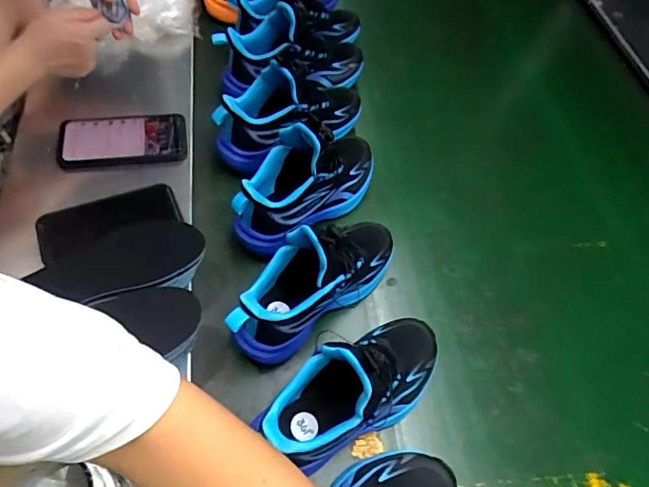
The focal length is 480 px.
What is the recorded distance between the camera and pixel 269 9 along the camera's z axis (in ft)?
2.374

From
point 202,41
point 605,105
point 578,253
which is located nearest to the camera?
point 578,253

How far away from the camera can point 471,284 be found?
616 mm

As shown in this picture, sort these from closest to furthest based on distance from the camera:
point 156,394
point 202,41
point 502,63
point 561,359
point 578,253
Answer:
point 156,394, point 561,359, point 578,253, point 202,41, point 502,63

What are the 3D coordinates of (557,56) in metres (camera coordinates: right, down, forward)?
(0.492, -0.397, 1.042)

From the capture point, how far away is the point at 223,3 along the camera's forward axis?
773 millimetres

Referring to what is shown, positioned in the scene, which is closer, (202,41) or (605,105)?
(202,41)

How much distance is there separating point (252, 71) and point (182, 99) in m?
0.111

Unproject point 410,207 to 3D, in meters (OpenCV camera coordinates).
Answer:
(0.120, -0.050, 0.681)

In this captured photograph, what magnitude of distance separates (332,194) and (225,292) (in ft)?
0.593

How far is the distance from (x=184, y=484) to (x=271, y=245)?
1.147 ft

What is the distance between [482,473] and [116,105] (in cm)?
69.0

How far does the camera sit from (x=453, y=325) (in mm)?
589

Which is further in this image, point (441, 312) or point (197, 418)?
point (441, 312)

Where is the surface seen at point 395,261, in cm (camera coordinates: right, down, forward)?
(9.0, 2.3, 61.6)

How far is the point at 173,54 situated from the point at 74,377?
68.4 centimetres

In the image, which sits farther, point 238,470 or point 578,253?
point 578,253

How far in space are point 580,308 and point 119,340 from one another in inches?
22.48

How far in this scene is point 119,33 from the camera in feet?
1.957

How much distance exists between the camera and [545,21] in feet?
3.668

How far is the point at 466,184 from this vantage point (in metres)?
0.717

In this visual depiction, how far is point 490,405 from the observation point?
1.771ft

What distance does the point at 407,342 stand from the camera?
508mm
